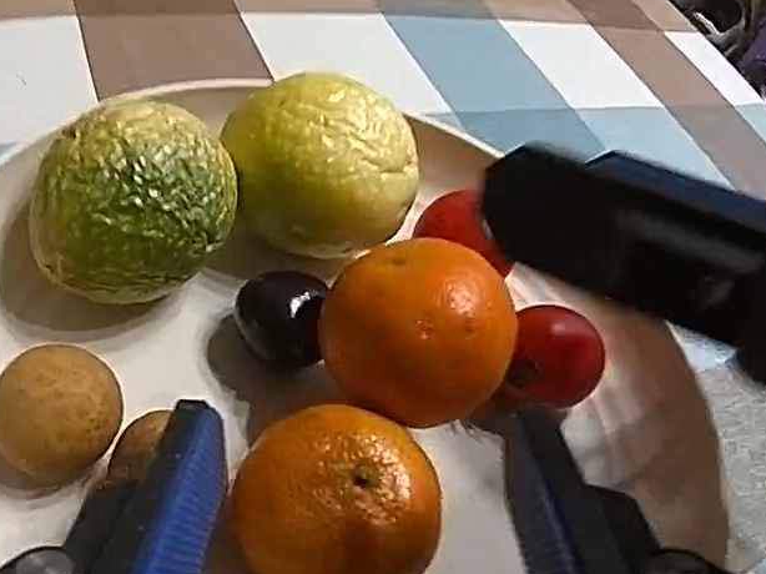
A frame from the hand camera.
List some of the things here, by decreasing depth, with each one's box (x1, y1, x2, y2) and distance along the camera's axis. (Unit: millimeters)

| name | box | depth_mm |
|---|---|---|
| red cherry tomato | [413, 188, 513, 275] | 206 |
| red cherry tomato | [507, 304, 605, 408] | 185 |
| dark purple grape | [235, 270, 328, 371] | 173 |

